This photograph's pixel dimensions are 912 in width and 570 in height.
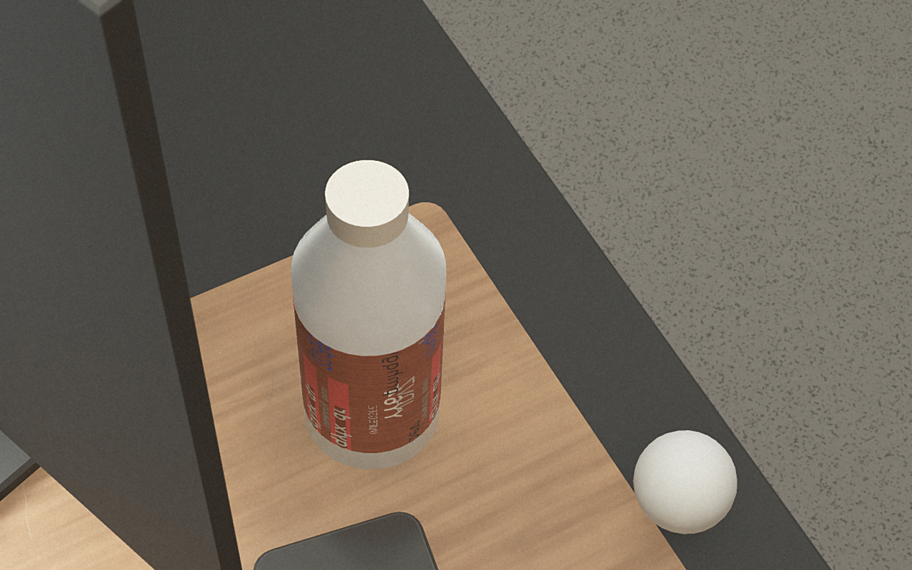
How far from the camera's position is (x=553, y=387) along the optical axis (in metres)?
0.712

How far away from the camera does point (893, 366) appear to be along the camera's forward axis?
5.613 feet

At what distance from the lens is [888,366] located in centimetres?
171.1

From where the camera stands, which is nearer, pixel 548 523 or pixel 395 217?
pixel 395 217

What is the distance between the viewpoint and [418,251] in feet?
1.949

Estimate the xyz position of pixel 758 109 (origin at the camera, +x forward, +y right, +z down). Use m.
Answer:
(1.908, 0.362, -0.210)

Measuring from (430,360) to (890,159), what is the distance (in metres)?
1.352

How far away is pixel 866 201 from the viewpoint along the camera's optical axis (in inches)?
72.26

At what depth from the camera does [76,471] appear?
557 millimetres

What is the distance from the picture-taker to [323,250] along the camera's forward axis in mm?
589

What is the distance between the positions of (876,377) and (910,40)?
1.649 feet

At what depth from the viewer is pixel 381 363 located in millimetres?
614

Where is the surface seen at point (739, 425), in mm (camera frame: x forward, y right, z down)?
(1665, 297, 146)

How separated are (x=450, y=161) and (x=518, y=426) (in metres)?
0.151

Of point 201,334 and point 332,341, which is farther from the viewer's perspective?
point 201,334

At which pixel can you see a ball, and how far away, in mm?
[685, 482], 642 mm

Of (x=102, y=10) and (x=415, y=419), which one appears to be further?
(x=415, y=419)

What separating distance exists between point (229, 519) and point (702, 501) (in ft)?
0.757
